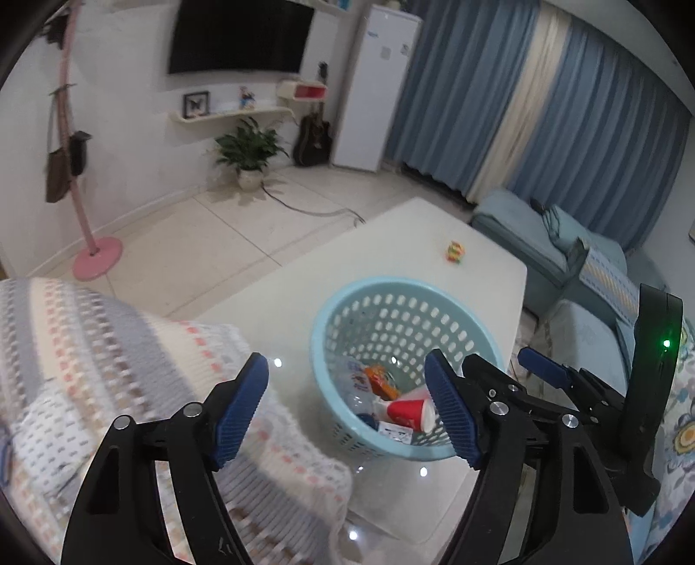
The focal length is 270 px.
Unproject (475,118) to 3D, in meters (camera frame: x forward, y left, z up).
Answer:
(1.876, -1.152, 1.534)

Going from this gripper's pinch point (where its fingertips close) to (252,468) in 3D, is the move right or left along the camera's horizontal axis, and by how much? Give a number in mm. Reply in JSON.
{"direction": "left", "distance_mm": 60}

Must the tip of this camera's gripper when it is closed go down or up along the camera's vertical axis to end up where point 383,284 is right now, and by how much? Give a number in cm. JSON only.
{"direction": "up", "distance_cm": 3.9}

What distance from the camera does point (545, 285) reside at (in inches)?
50.00

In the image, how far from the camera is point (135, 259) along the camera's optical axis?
1.089 metres

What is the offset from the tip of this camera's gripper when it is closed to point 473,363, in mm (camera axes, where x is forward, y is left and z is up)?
(27, -82, -15)

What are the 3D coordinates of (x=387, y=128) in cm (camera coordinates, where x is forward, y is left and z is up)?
(213.1, -35.4, 145.7)

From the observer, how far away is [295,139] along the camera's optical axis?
208.6cm

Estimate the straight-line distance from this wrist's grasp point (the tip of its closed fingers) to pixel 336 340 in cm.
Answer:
26.6

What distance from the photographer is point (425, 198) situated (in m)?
2.367

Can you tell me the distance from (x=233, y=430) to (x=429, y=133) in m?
2.751

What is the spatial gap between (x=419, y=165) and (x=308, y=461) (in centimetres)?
275.3

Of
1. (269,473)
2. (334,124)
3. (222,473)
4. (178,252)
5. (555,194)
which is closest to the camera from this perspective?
(222,473)

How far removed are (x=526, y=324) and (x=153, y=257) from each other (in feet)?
7.133

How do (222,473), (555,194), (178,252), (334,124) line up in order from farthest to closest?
(334,124) > (555,194) > (178,252) > (222,473)

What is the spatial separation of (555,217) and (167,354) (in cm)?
206.8

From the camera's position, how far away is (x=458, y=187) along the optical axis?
7.665 ft

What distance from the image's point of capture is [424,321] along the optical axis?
43.1 centimetres

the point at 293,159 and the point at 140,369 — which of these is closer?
the point at 140,369

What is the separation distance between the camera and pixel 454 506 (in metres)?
0.381

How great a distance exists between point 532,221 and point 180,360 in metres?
1.973

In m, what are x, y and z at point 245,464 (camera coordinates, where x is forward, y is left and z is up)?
(0.130, 0.064, -0.109)

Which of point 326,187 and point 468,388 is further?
point 326,187

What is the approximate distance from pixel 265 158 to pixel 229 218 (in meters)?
0.494

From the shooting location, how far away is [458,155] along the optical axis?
2159 millimetres

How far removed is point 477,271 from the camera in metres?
0.933

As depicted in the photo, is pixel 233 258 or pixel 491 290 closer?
pixel 491 290
